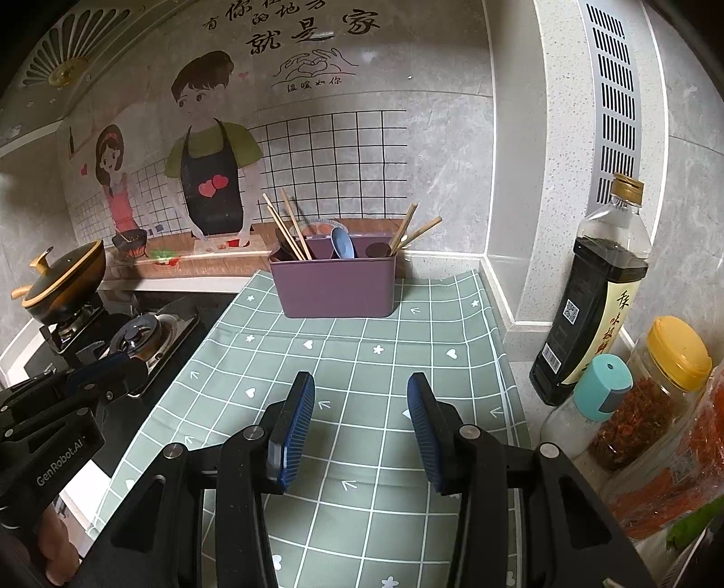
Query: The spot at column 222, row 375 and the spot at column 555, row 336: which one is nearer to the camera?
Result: the spot at column 555, row 336
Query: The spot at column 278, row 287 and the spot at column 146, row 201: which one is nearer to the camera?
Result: the spot at column 278, row 287
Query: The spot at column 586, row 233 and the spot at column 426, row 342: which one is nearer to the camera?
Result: the spot at column 586, row 233
